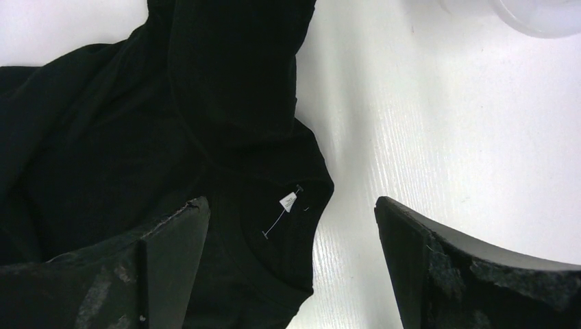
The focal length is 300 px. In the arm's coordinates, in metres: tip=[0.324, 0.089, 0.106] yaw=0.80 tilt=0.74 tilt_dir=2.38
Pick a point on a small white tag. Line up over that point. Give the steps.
Small white tag: pixel (287, 201)
Going straight down, the gripper lands at: (293, 175)
Error right in the picture: about -0.005 m
Error up in the picture: about -0.025 m
Picture right, in the arm's axes = (cos(yaw), sin(yaw)) = (cos(0.80), sin(0.80)) = (0.697, 0.717)
Picture up, in the arm's axes = (-sin(yaw), cos(yaw)) = (-0.717, 0.697)
Move = error right * picture right + error up * picture up = -0.005 * (0.697, 0.717) + (-0.025) * (-0.717, 0.697) = (0.014, -0.021) m
Target = tip + move = (0.324, 0.089) + (0.014, -0.021) = (0.338, 0.068) m
Length of the move = sqrt(0.014^2 + (-0.021)^2) = 0.025 m
Lined up before the move (within 0.02 m)? 0.025 >= 0.02, so no
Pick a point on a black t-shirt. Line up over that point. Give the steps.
Black t-shirt: pixel (148, 123)
Going straight down, the gripper lands at: (293, 175)
Error right in the picture: about -0.119 m
Error up in the picture: about 0.042 m
Picture right, in the arm's axes = (cos(yaw), sin(yaw)) = (cos(0.80), sin(0.80)) = (0.697, 0.717)
Picture up, in the arm's axes = (-sin(yaw), cos(yaw)) = (-0.717, 0.697)
Move = error right * picture right + error up * picture up = -0.119 * (0.697, 0.717) + 0.042 * (-0.717, 0.697) = (-0.113, -0.056) m
Target = tip + move = (0.324, 0.089) + (-0.113, -0.056) = (0.211, 0.033) m
Length of the move = sqrt((-0.113)^2 + (-0.056)^2) = 0.126 m
Lined up before the move (within 0.02 m)? 0.126 >= 0.02, so no
